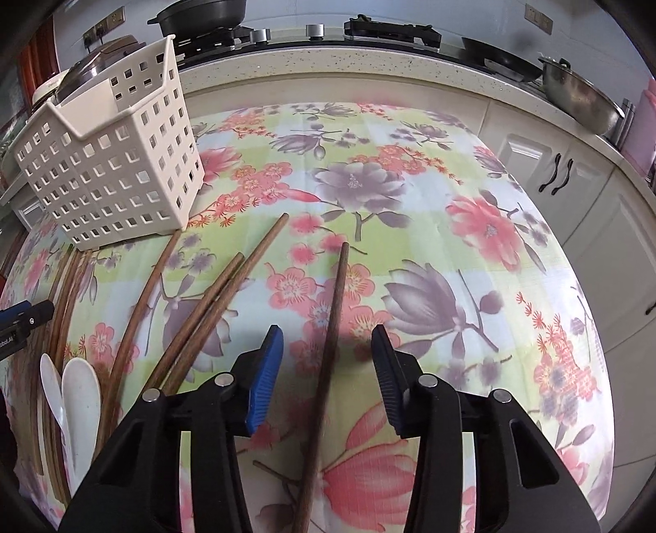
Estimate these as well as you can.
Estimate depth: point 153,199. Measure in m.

0.141m

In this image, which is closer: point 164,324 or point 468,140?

point 164,324

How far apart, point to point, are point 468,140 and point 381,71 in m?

0.159m

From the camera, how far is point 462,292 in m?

0.147m

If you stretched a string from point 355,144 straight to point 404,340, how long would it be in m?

0.211m

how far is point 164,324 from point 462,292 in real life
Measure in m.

0.190m

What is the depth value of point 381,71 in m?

0.278m

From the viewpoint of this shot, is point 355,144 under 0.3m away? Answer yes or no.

yes

